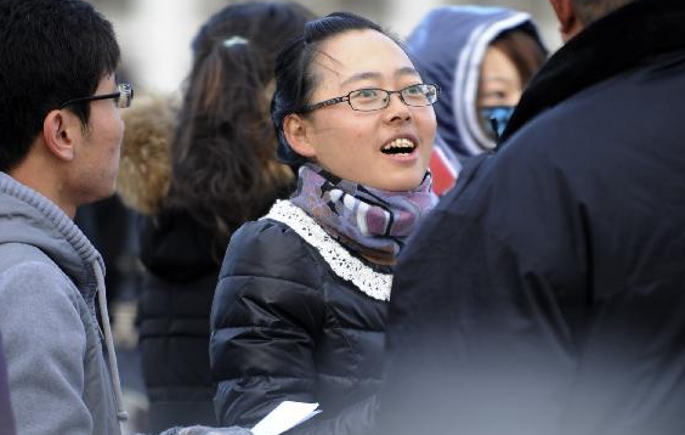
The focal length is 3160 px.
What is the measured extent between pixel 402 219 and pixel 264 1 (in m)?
2.39

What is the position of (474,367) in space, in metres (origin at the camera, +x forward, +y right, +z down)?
(4.42, 0.18, 0.21)

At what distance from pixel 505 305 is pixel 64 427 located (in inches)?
41.6

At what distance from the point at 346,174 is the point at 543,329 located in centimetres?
258

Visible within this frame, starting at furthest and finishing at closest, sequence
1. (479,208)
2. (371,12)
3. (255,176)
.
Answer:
1. (371,12)
2. (255,176)
3. (479,208)

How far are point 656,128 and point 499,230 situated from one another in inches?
11.9

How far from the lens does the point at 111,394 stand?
5707mm

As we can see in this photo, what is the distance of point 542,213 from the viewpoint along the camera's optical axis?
444 centimetres

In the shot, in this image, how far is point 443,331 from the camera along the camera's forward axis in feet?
14.7

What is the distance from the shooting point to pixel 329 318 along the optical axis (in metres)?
6.61

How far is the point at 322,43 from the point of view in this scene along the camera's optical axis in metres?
7.11

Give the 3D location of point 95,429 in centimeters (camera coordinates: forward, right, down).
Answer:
(557, -44, 37)

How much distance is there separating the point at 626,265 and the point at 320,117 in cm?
259

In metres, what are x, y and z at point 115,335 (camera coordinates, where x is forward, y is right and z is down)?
(11.92, -0.85, 0.45)

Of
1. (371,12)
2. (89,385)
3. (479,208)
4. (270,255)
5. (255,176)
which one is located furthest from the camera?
(371,12)

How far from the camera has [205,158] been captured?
819 cm

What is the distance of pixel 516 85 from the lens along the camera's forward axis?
10.00 meters

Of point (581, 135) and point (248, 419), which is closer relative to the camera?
point (581, 135)

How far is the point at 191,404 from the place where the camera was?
27.1 feet

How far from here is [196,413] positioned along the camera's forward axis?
825 centimetres

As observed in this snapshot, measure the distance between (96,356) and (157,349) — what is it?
2.76m

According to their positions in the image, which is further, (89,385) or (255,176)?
(255,176)

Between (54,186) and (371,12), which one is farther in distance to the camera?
(371,12)
